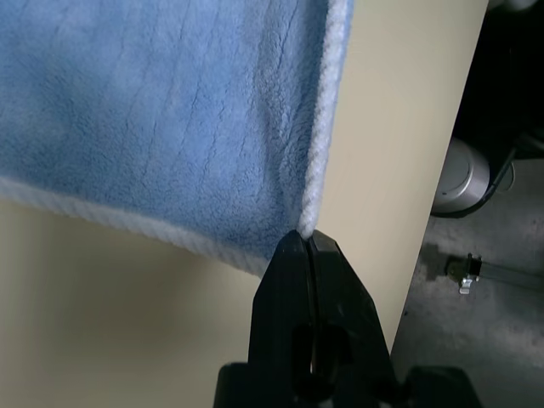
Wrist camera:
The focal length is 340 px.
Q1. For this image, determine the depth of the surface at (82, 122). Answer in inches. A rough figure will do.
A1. Somewhere near 6 in.

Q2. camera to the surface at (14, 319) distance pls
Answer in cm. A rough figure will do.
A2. Approximately 16 cm.

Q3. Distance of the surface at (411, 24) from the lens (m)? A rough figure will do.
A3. Its depth is about 0.20 m.

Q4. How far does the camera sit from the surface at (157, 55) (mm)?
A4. About 143 mm from the camera.

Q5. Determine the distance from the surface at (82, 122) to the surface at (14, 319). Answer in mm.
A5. I get 105 mm.

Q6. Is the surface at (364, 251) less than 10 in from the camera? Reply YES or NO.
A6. YES

